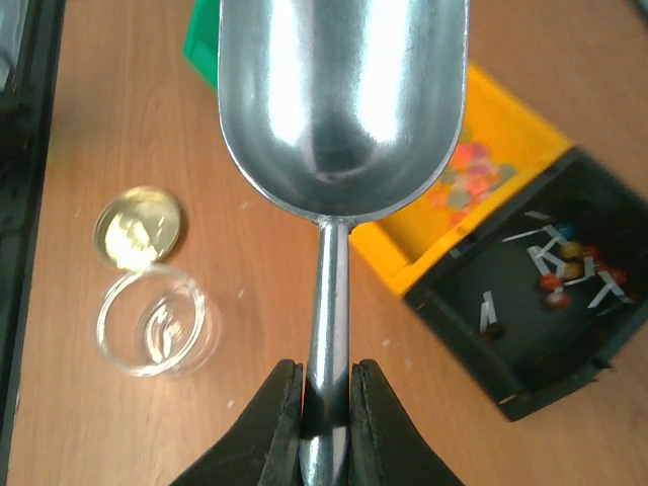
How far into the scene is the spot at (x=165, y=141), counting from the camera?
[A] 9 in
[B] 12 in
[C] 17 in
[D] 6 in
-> [C] 17 in
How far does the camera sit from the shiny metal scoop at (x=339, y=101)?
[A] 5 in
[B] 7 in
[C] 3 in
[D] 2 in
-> [A] 5 in
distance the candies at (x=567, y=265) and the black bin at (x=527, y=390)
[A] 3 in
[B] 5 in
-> [B] 5 in
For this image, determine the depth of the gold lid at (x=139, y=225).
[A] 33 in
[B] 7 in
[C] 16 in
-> [C] 16 in
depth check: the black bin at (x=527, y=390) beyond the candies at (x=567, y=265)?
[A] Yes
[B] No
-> [B] No
